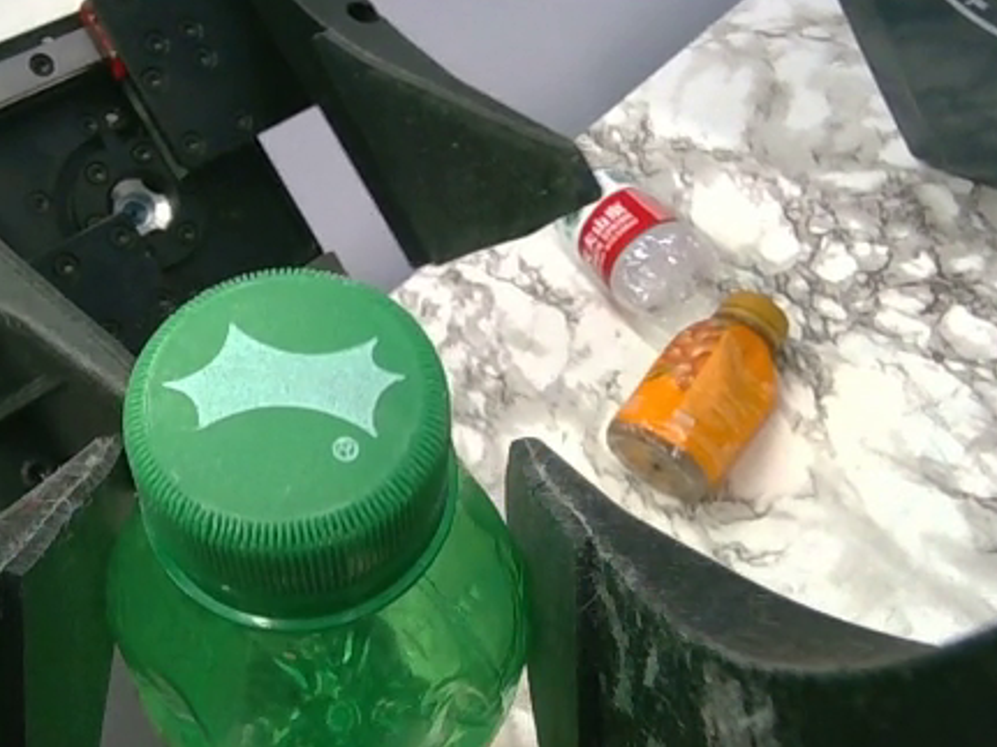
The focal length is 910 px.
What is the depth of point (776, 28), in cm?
71.0
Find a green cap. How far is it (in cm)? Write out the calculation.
Pixel: (285, 410)
Endpoints: (289, 271), (289, 618)
Apparent span = 618 - 271 = 347 px
Real span ≈ 4.4 cm
Depth = focal length · real span / apparent span = 910 · 4.4 / 347 = 11.5 cm
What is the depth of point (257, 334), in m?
0.113
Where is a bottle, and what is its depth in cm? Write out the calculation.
Pixel: (709, 394)
Endpoints: (647, 480), (772, 301)
Apparent span = √((772 - 647)² + (480 - 301)²) = 218 px
Real span ≈ 12.2 cm
Depth = focal length · real span / apparent span = 910 · 12.2 / 218 = 50.9 cm
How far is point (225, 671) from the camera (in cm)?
11.5
